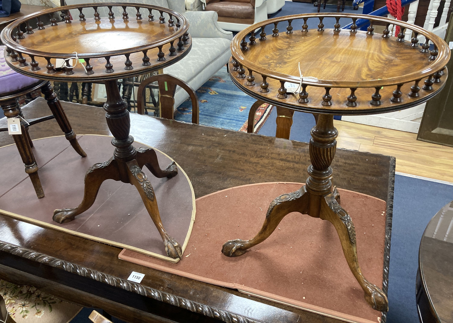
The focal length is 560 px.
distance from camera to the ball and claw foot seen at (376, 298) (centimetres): 110
